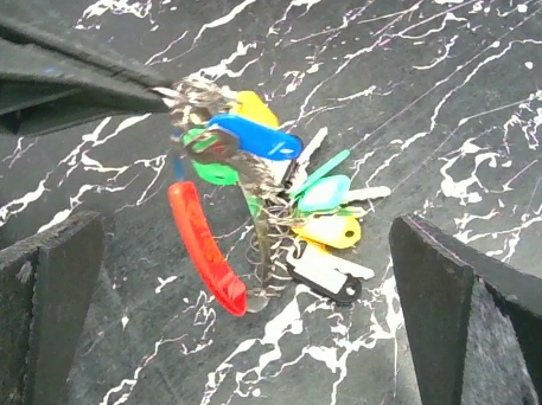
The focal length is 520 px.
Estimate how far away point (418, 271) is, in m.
0.125
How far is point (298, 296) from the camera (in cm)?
31.3
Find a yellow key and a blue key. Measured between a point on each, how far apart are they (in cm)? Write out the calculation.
Yellow key: pixel (335, 231), depth ≈ 31.0 cm
Blue key: pixel (265, 142), depth ≈ 24.7 cm
Offset in the image plane ≈ 6.6 cm
Depth offset = 31.0 - 24.7 = 6.3 cm
Distance = sqrt(offset in the image plane^2 + depth offset^2) = sqrt(6.6^2 + 6.3^2) = 9.1 cm
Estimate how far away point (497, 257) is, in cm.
29.6
